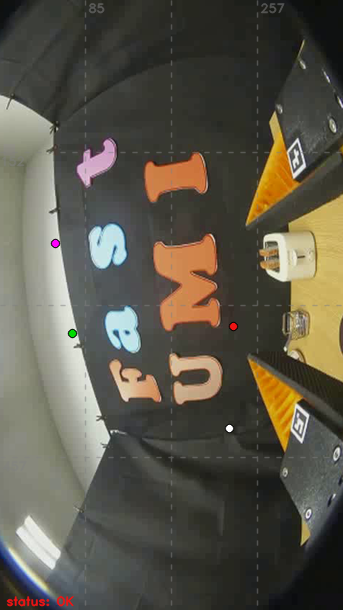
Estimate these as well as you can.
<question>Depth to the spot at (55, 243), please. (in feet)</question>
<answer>about 4.2 feet</answer>
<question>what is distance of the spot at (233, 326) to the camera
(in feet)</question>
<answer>about 3.4 feet</answer>
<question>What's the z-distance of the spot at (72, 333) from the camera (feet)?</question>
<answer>about 4.7 feet</answer>
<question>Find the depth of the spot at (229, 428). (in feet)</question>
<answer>about 4.3 feet</answer>
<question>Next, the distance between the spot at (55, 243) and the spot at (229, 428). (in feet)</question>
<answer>about 5.7 feet</answer>
